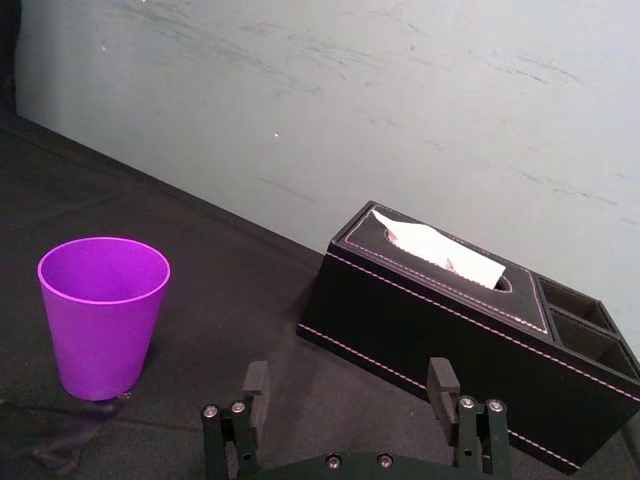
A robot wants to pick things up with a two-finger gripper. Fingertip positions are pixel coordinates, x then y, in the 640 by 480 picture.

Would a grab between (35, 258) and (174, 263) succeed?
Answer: No

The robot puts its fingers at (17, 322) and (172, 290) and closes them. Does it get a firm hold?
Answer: Yes

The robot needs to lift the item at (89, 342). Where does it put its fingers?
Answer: [[15, 308], [182, 306]]

